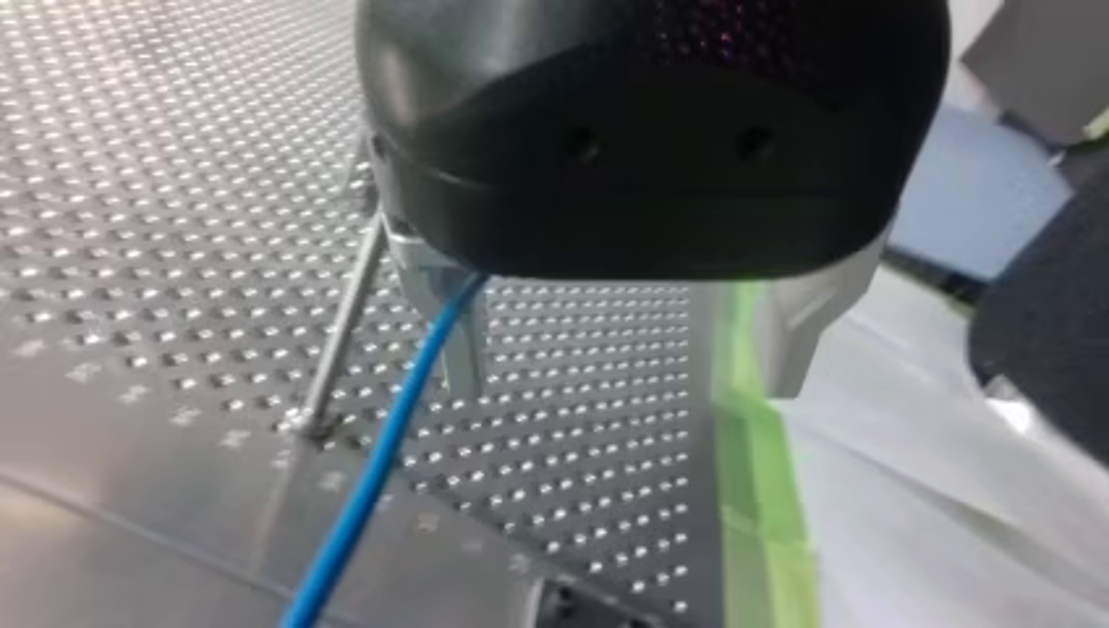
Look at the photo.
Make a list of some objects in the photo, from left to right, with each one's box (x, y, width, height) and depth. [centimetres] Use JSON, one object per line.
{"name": "metal rod", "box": [298, 209, 89, 231], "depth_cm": 32.1}
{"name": "green tape", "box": [714, 285, 107, 343], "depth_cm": 38.3}

